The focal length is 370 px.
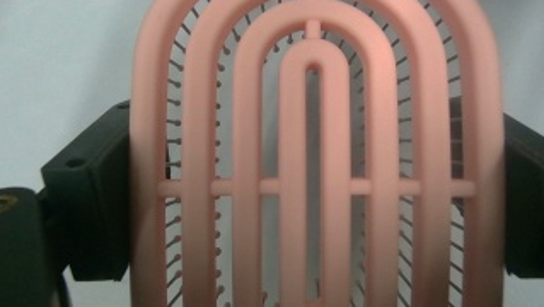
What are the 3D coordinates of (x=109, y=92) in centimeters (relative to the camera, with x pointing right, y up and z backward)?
(-6.3, 2.4, -14.5)

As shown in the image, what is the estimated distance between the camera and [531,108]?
0.429 ft

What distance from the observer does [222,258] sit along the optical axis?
146 mm

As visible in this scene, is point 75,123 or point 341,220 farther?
point 75,123

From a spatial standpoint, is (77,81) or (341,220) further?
(77,81)

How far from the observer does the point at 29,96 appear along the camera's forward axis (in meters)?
0.148

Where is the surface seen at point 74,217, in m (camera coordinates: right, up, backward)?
(-0.035, -0.011, -0.066)

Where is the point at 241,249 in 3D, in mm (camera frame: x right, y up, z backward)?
(-6, -18, -71)

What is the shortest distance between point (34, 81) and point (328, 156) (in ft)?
0.436

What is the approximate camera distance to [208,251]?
7.1cm

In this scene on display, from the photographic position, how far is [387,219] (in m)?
0.070

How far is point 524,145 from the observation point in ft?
0.222

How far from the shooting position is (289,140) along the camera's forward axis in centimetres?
7.2

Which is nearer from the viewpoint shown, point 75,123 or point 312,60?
point 312,60

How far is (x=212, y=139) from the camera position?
0.072m

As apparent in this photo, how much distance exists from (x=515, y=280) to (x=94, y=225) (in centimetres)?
14.4

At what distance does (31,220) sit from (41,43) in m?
0.114

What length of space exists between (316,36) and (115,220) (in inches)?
2.02

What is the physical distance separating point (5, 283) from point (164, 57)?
0.046 m

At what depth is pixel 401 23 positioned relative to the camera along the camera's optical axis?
7.0cm
